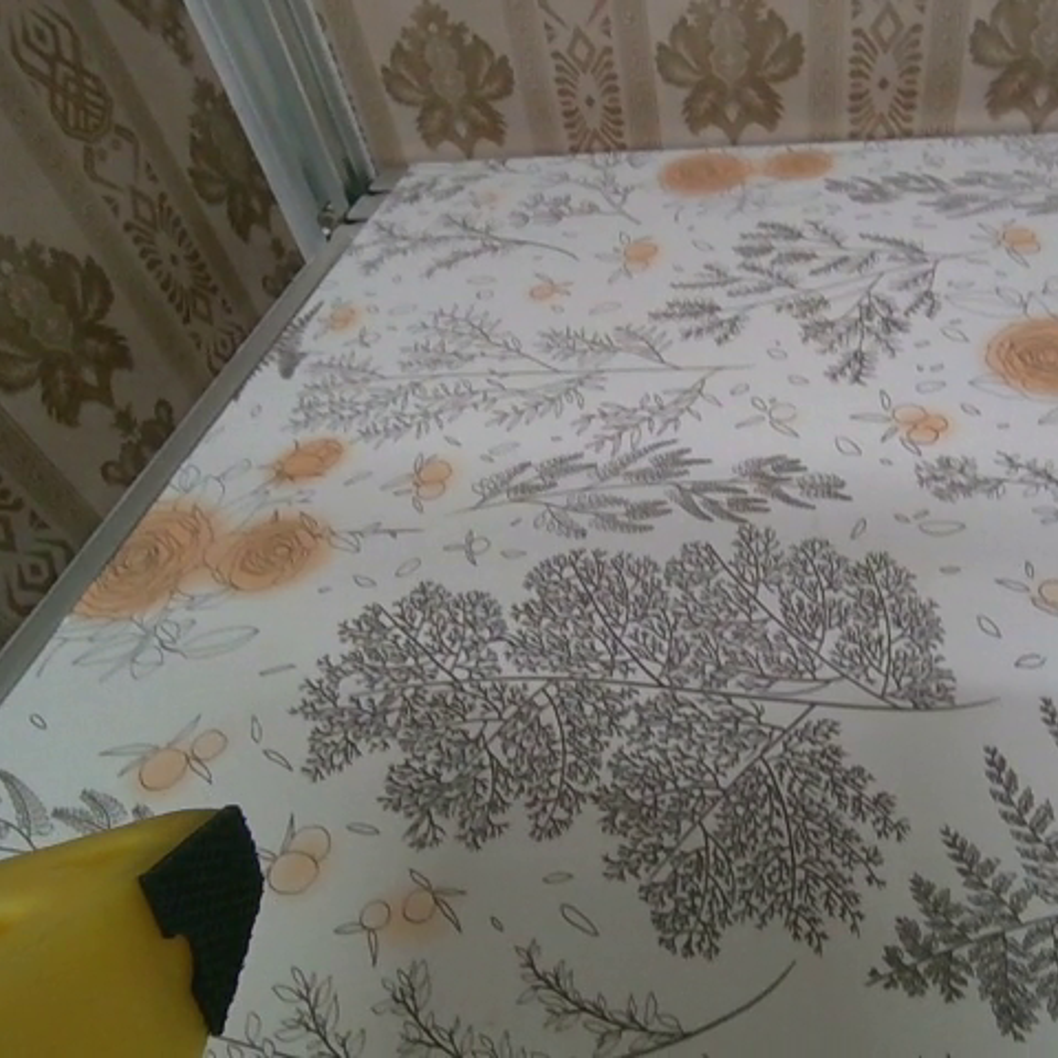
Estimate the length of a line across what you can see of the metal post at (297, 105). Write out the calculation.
Actual size ≈ 5.3 cm
Edges: (245, 129), (341, 86)
Size in pixels = √((341 − 245)² + (129 − 86)²) = 105 px
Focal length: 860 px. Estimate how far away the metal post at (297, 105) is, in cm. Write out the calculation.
Depth = focal length × actual size / size in pixels = 860 × 5.3 / 105 = 43.4 cm
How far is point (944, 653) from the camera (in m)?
0.196
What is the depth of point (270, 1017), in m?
0.162
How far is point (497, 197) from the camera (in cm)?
38.3
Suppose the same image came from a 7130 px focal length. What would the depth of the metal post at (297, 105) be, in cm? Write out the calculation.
Depth = focal length × actual size / size in pixels = 7130 × 5.3 / 105 = 359.9 cm
